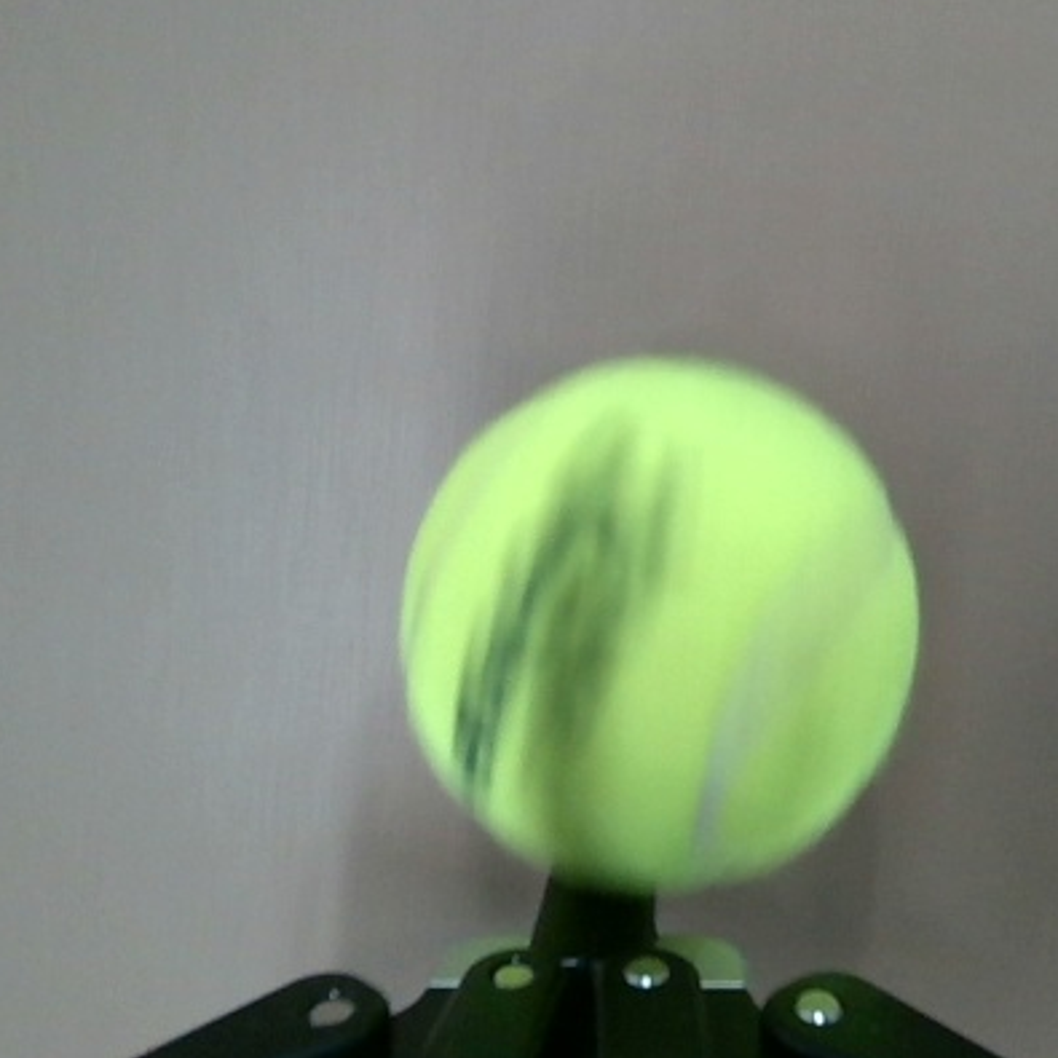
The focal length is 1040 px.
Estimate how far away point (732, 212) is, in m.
0.16
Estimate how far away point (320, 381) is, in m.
0.16
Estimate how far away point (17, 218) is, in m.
0.15
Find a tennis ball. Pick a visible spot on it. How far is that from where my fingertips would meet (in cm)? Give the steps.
Where the fingertips would meet: at (604, 891), depth ≈ 16.4 cm
Tennis ball: at (657, 620), depth ≈ 13.2 cm
Forward = object depth − fingertip depth = 13.2 − 16.4 = -3.2 cm
Right of the fingertips ≈ 0.9 cm
Down from the fingertips ≈ -4.7 cm
Total distance = √(forward² + right² + down²) = √((-3.2)² + 0.9² + (-4.7)²) = 5.8 cm
